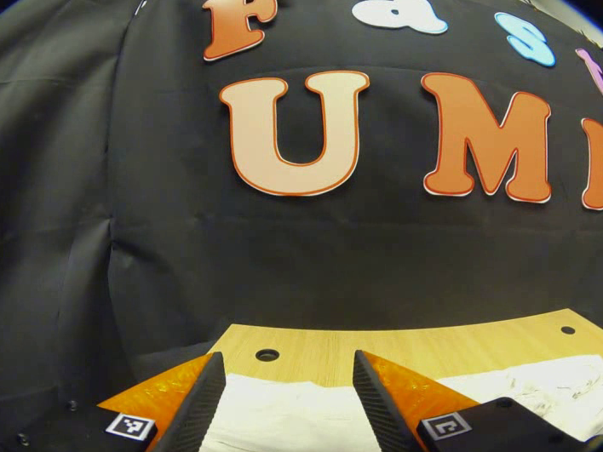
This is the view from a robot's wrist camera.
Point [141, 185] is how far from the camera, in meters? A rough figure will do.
It's about 0.59 meters away.
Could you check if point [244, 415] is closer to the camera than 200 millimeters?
nope
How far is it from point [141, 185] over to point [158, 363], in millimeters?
roughly 591 millimeters
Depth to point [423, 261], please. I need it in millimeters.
Maybe 588 millimeters.
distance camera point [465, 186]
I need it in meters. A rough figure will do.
Its depth is about 0.55 meters.
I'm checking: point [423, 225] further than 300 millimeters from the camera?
yep
